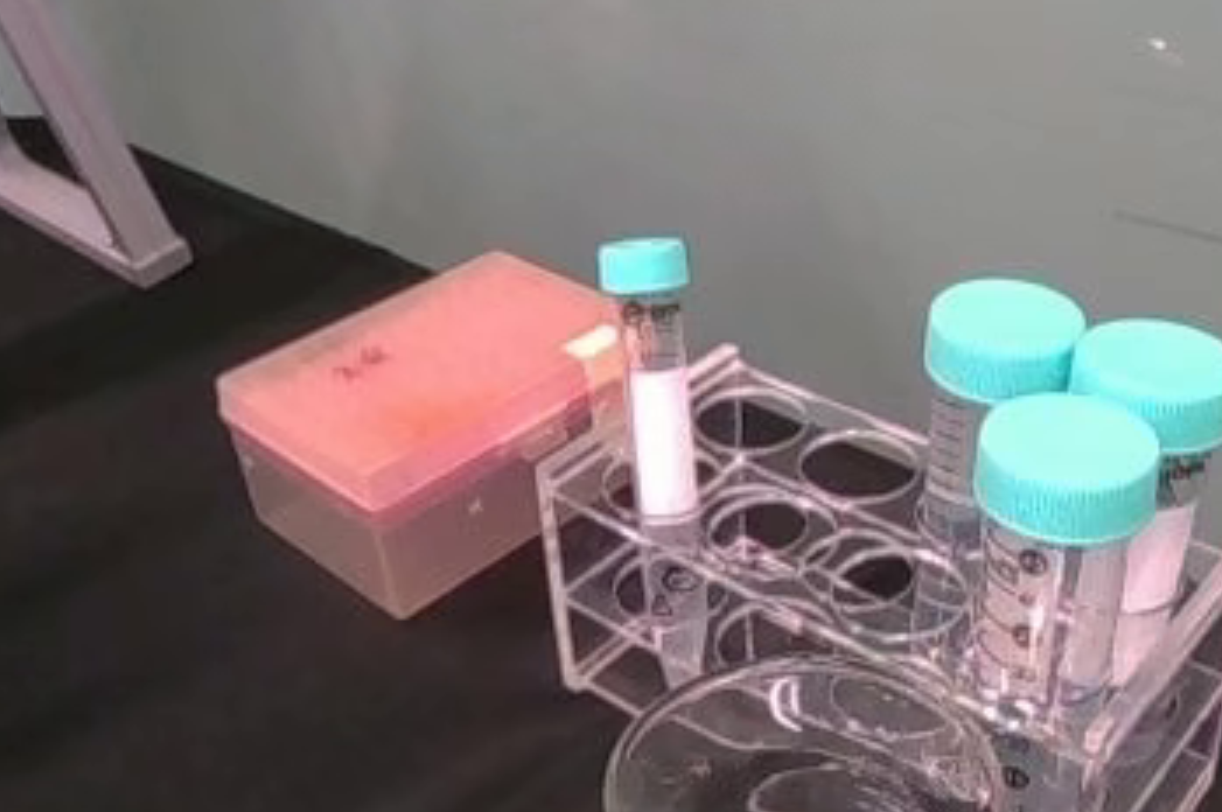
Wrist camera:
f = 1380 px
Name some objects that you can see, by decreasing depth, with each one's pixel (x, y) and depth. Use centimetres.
1. pink plastic box: [397, 446]; 39.2 cm
2. tube with teal cap: [649, 278]; 33.1 cm
3. tube with teal cap: [992, 341]; 29.2 cm

